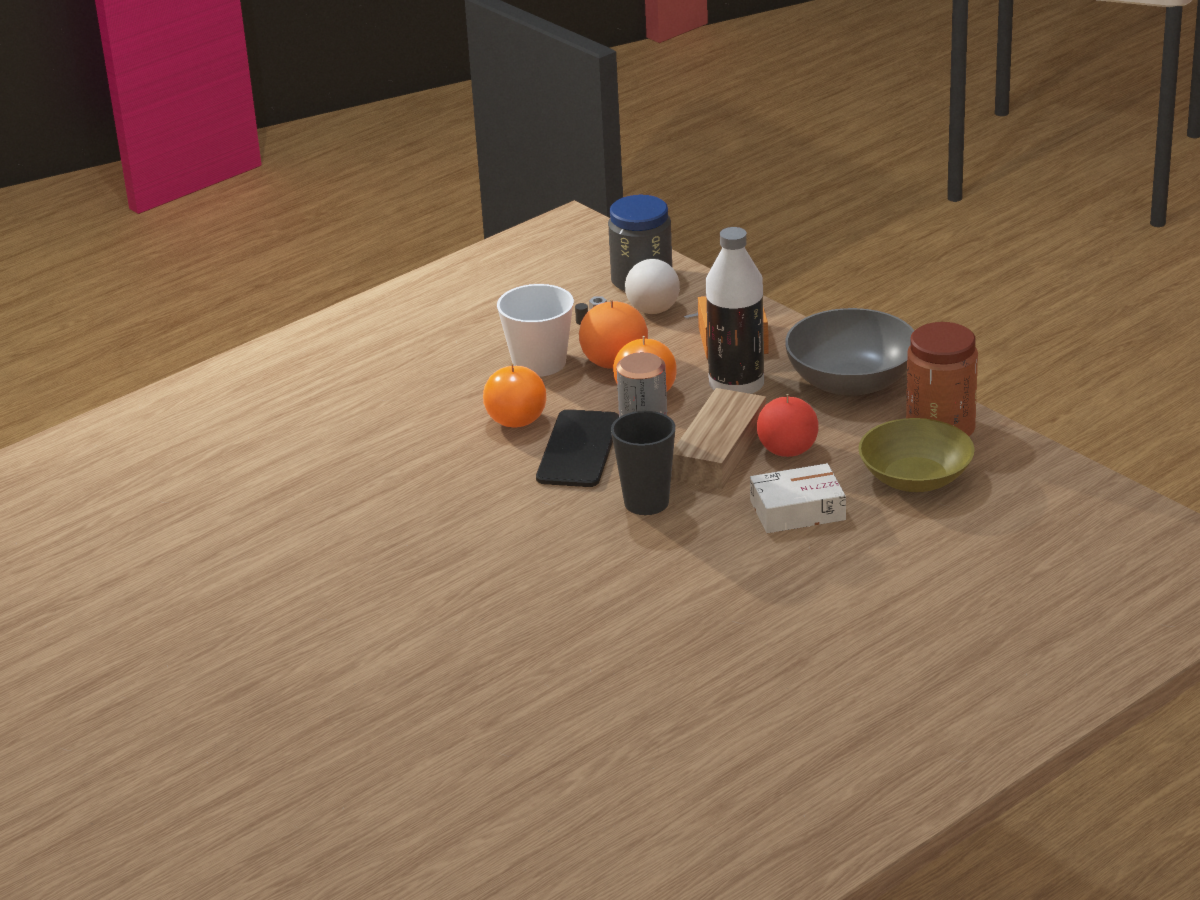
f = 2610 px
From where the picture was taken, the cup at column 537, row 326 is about 3.0 meters away.
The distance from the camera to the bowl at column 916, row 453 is 2.9 meters.
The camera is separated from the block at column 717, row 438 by 2.9 meters.
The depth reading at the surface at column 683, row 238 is 4.8 meters.
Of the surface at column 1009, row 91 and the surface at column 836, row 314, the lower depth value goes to the surface at column 836, row 314.
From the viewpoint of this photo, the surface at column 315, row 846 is 2.4 meters away.
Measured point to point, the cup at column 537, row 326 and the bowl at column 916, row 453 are 0.5 meters apart.
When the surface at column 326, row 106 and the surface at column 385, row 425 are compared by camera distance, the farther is the surface at column 326, row 106.
